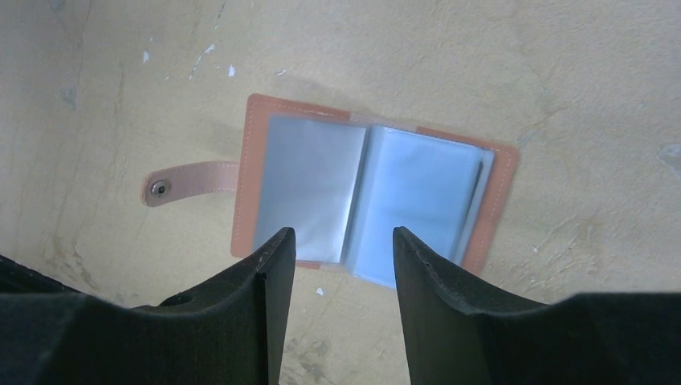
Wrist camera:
nearer of the card holder at column 370, row 193 and the spot at pixel column 271, row 310: The spot at pixel column 271, row 310.
direct distance the card holder at column 370, row 193–the spot at pixel column 271, row 310: 12 cm.
distance between the spot at pixel column 140, row 214 and the spot at pixel column 513, row 269: 28 cm.
the spot at pixel column 140, row 214 depth: 28 cm.
farther from camera (the spot at pixel column 254, row 313 vs the spot at pixel column 513, row 269): The spot at pixel column 513, row 269.
camera depth of the spot at pixel column 165, row 84: 25 cm.
Euclidean the spot at pixel column 165, row 84–the spot at pixel column 643, row 142: 30 cm.
the spot at pixel column 643, row 142 depth value: 18 cm.
